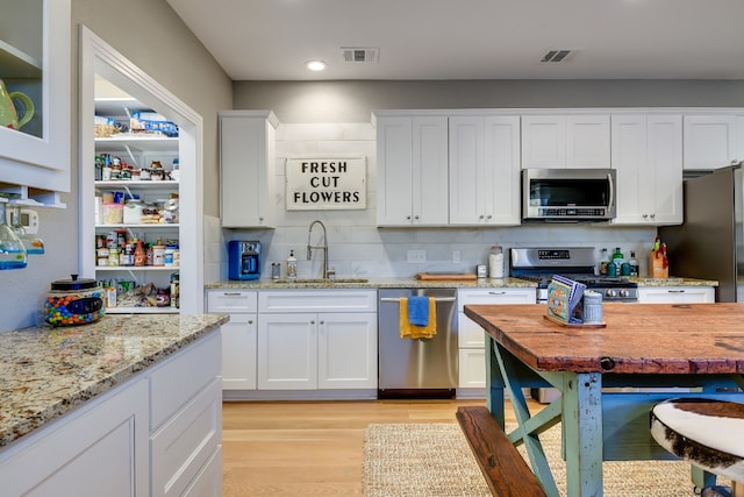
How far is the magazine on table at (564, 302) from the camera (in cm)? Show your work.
Edges: (565, 277), (566, 323)
Actual size ≈ 16.3 cm
Apparent size = √((566 - 565)² + (323 - 277)²) = 46 px
Focal length ≈ 400 px
Depth = focal length · actual size / apparent size = 400 · 16.3 / 46 = 141.7 cm
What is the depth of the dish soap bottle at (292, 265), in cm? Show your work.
Edges: (292, 249), (292, 279)
Actual size ≈ 26.7 cm
Apparent size = 279 - 249 = 30 px
Depth = focal length · actual size / apparent size = 400 · 26.7 / 30 = 356.0 cm
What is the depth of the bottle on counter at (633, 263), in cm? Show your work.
Edges: (631, 250), (636, 277)
Actual size ≈ 24.7 cm
Apparent size = √((636 - 631)² + (277 - 250)²) = 27 px
Depth = focal length · actual size / apparent size = 400 · 24.7 / 27 = 365.9 cm
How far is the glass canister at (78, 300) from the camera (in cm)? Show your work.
Edges: (44, 304), (104, 304)
Actual size ≈ 21.5 cm
Apparent size = 104 - 44 = 60 px
Depth = focal length · actual size / apparent size = 400 · 21.5 / 60 = 143.3 cm
